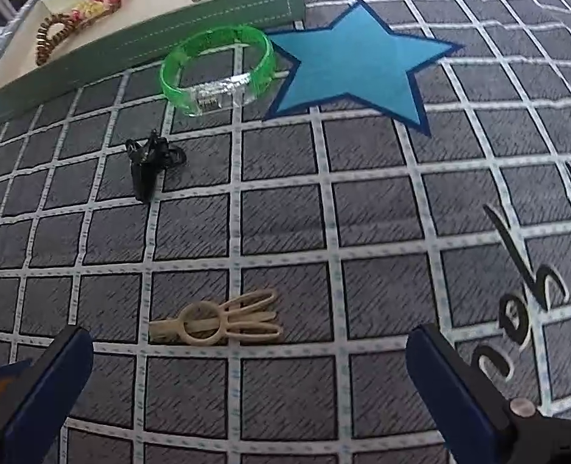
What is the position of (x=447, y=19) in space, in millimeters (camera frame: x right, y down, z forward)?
(119, -149, 218)

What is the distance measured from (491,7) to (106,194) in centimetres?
30.9

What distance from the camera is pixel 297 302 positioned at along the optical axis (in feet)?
0.503

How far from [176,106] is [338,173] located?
0.351 feet

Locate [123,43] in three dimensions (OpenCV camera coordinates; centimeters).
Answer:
(-11.2, -13.4, 22.3)

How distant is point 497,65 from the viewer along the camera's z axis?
19.4 centimetres

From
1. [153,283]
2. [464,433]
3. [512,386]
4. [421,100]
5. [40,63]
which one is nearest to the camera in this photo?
[464,433]

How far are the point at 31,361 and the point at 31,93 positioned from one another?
21.2 cm

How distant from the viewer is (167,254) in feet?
0.564

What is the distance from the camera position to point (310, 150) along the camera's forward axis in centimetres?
18.5

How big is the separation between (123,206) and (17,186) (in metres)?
0.105

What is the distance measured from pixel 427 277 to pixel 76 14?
14.94 inches

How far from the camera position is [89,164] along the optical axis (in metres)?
0.208

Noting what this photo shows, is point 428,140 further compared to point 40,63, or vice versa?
point 40,63

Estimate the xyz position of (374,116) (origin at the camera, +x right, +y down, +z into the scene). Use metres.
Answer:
(0.048, -0.061, 0.189)

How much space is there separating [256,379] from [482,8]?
11.55 inches

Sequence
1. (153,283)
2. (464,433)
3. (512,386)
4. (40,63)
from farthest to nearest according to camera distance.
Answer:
(40,63) > (153,283) > (512,386) > (464,433)

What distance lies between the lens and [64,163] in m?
0.213

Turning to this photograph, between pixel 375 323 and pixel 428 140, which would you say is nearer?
pixel 375 323

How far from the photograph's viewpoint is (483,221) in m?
0.155

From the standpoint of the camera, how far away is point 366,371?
137 mm

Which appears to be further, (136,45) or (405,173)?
(136,45)

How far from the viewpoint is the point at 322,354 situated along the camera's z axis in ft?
0.468
